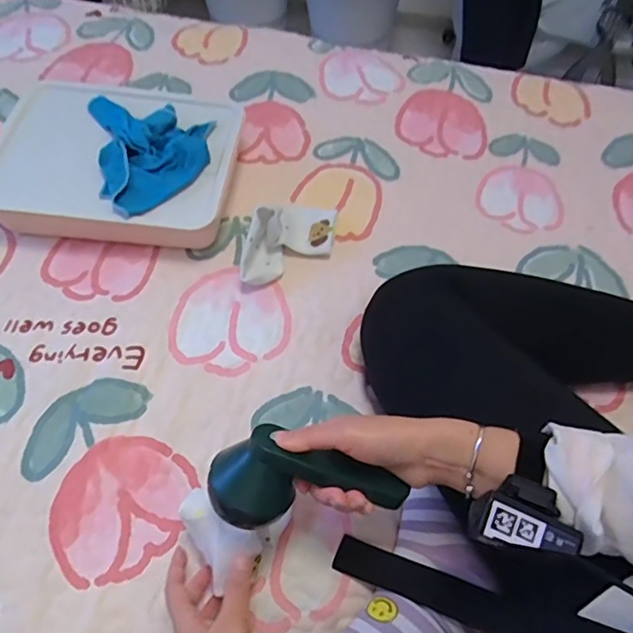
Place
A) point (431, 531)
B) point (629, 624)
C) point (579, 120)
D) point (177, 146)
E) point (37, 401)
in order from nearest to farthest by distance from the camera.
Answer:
1. point (629, 624)
2. point (431, 531)
3. point (37, 401)
4. point (177, 146)
5. point (579, 120)

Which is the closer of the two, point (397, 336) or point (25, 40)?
point (397, 336)

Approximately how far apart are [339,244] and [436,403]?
265 millimetres

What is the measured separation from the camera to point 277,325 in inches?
25.32

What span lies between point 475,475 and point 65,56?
35.87 inches

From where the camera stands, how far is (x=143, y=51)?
90.6 centimetres

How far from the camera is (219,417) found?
0.585m

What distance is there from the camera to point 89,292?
668mm

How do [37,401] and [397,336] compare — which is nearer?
[397,336]

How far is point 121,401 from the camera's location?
59.2 centimetres

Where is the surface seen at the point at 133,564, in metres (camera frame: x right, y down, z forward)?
(-0.172, 0.233, 0.512)

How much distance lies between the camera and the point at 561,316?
2.004 ft

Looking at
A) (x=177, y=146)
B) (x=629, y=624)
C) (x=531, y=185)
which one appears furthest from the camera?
(x=531, y=185)

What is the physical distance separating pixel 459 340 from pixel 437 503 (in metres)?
0.159

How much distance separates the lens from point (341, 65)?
2.908 ft

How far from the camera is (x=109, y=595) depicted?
499 millimetres

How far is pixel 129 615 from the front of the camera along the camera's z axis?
0.491 metres

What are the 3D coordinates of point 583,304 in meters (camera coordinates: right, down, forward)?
(0.300, -0.014, 0.604)

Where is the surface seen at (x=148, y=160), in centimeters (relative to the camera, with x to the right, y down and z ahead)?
(-20.7, -19.3, 66.6)

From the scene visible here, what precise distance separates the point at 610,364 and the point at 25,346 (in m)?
0.671

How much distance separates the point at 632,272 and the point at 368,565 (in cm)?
50.0

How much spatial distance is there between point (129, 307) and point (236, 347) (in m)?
0.144

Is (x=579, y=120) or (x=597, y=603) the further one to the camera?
(x=579, y=120)
